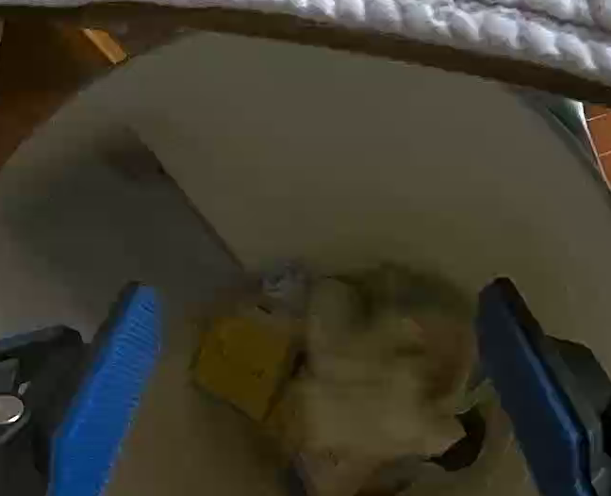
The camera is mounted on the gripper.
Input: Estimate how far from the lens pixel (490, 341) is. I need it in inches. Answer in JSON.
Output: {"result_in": 4.1}
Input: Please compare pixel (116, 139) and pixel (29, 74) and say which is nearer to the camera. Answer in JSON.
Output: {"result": "pixel (116, 139)"}
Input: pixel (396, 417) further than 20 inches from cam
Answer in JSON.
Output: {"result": false}
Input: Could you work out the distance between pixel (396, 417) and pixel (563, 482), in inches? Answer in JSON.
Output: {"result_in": 10.2}
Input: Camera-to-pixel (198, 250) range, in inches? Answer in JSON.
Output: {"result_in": 13.0}
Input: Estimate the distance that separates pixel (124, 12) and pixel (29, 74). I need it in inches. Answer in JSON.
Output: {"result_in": 57.9}
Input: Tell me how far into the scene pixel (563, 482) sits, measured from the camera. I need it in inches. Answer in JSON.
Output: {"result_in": 2.8}
